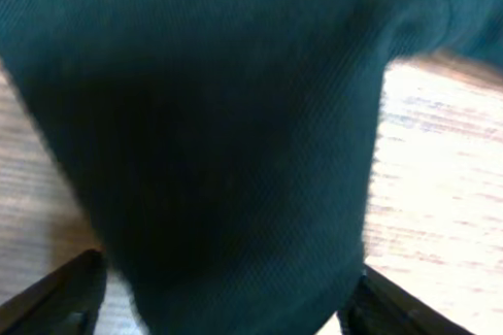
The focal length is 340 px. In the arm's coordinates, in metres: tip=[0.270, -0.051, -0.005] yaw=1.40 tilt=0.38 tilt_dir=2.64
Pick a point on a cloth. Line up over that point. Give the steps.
Cloth: pixel (195, 70)
Where the gripper would land: (219, 268)
Gap right in the picture ~ -0.007 m
Gap up in the picture ~ 0.055 m
Picture right, in the arm's axes = (cos(yaw), sin(yaw)) = (cos(1.40), sin(1.40)) = (0.170, 0.985)
Picture up, in the arm's axes = (-sin(yaw), cos(yaw)) = (-0.985, 0.170)
Move = gap right * picture right + gap up * picture up = -0.007 * (0.170, 0.985) + 0.055 * (-0.985, 0.170) = (-0.055, 0.002) m
New position = tip + move = (0.270, -0.051) + (-0.055, 0.002) = (0.215, -0.049) m
Distance to move = sqrt((-0.055)**2 + 0.002**2) = 0.055 m
Lined up before the move (within 0.02 m)? 0.055 >= 0.02, so no
